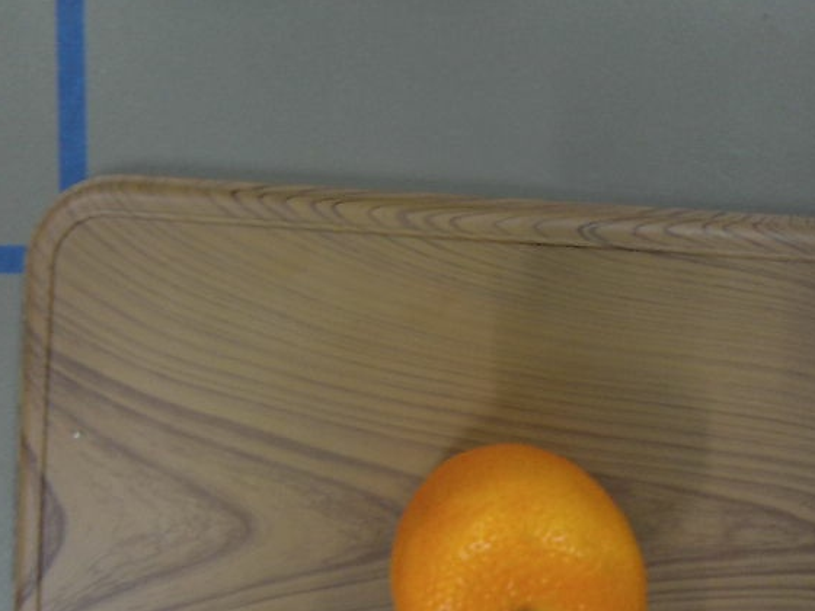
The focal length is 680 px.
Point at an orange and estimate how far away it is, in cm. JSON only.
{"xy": [514, 544], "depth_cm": 17.8}
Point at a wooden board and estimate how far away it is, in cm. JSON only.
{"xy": [255, 360], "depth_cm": 22.8}
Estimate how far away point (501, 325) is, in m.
0.225
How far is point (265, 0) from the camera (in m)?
0.231
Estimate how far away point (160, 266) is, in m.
0.228
